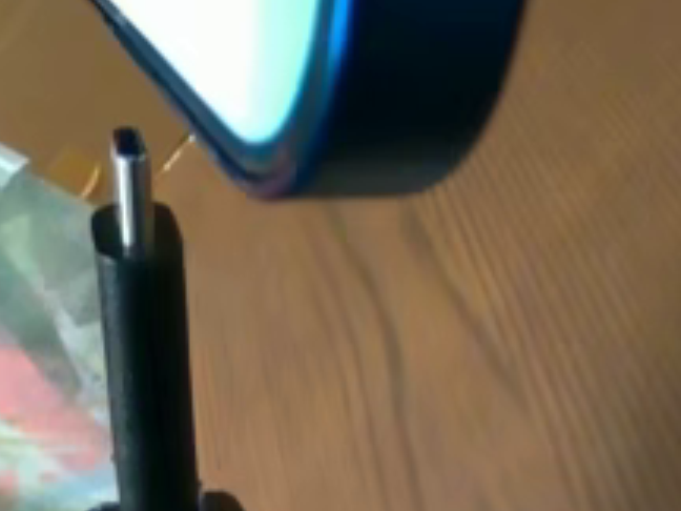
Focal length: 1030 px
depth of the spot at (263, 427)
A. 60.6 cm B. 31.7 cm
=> A.
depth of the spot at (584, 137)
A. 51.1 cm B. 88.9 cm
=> A.
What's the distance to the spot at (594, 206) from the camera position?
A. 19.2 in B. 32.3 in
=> A.
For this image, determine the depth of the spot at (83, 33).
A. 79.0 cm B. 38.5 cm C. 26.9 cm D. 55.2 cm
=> A.
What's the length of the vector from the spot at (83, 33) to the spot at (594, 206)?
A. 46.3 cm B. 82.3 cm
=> A.
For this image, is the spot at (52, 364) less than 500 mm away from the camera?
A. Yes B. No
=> B.
